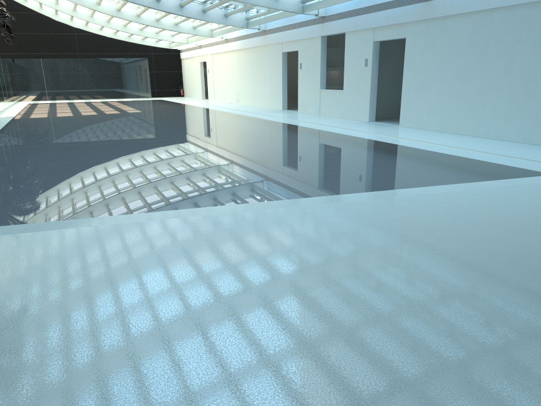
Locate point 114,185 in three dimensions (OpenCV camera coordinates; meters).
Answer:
(-2.25, -0.23, 8.00)

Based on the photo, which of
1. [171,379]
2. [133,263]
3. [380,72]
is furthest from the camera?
[380,72]

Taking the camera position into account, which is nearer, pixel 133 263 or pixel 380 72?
pixel 133 263

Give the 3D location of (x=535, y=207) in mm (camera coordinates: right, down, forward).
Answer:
(2937, 49, 6100)

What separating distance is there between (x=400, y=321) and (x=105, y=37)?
41.7 m

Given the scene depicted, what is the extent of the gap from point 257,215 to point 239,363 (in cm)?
328

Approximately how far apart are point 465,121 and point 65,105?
26.7 m

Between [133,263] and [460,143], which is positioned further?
[460,143]

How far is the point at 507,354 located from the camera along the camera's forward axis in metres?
2.77

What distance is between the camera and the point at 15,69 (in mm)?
38270

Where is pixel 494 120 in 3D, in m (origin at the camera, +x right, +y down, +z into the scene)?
(4.97, -1.77, 12.60)

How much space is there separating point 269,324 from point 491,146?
9.46 m

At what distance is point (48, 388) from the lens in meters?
2.50

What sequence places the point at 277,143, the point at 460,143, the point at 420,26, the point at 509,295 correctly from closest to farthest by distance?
1. the point at 509,295
2. the point at 460,143
3. the point at 277,143
4. the point at 420,26

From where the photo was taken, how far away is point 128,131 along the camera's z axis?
649 inches

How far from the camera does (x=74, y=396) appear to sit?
2.42 meters

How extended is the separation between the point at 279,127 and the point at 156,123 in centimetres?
464

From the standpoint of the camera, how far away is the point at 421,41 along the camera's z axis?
593 inches

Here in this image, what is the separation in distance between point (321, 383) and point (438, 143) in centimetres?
1024

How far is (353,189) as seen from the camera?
24.6 ft

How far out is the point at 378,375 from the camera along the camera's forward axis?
2577 millimetres

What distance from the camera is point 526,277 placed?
390 cm

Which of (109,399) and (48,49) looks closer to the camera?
(109,399)
